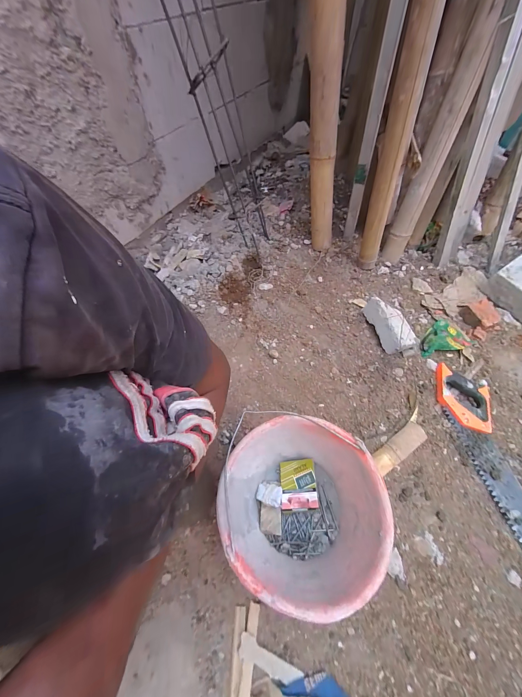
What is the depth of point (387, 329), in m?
0.64
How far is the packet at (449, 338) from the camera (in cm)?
66.3
